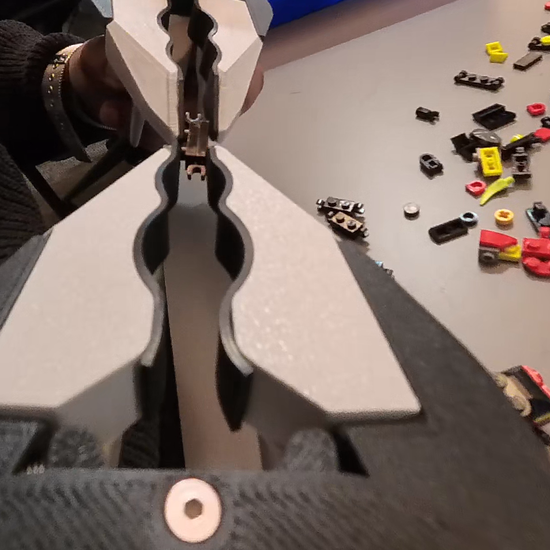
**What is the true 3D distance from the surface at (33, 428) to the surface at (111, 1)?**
Approximately 177 millimetres

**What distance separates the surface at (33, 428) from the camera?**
Approximately 62 millimetres

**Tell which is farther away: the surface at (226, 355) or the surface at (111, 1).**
The surface at (111, 1)

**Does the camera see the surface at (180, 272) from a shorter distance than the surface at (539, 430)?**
No

